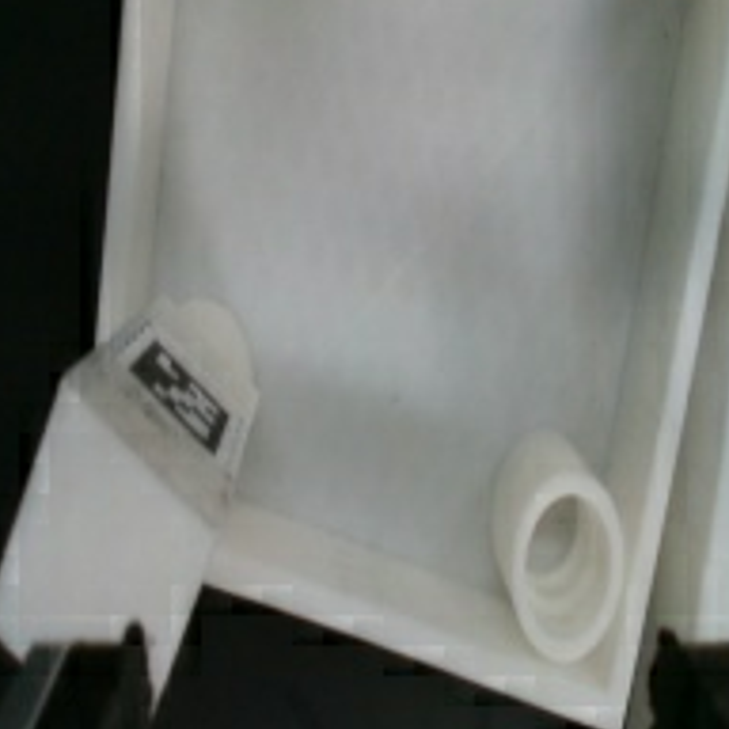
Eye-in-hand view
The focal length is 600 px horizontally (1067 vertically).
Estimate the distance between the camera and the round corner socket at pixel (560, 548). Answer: 19.0 centimetres
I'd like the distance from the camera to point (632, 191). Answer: 19.5 centimetres
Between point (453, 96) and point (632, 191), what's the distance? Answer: 6.1 centimetres
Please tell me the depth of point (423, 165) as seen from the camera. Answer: 19.2 centimetres
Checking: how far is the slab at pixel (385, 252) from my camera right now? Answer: 19.4 centimetres
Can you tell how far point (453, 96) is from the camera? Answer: 19.0 centimetres
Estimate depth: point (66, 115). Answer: 18.2 centimetres
